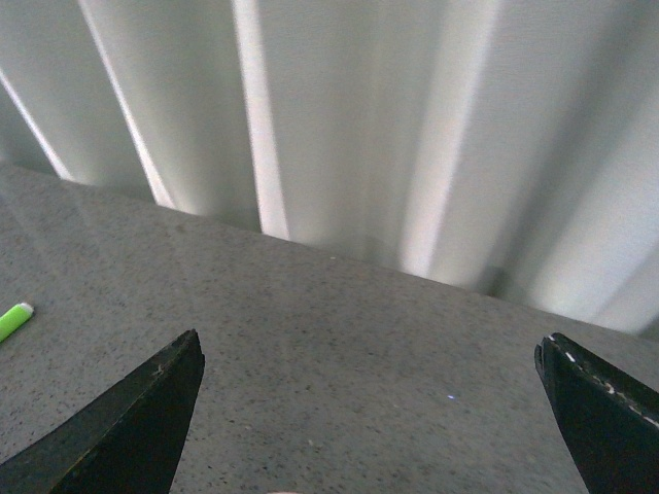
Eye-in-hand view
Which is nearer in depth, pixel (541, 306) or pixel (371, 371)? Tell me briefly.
Pixel (371, 371) sits closer.

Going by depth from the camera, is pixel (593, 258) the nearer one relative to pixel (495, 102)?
no

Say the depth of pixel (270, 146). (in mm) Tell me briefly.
Roughly 355mm from the viewpoint.

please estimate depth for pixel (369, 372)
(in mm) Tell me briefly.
I'd say 340mm.

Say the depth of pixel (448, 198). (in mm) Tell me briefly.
It's roughly 332mm from the lens.

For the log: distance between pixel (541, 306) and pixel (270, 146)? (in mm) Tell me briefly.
Approximately 298mm.

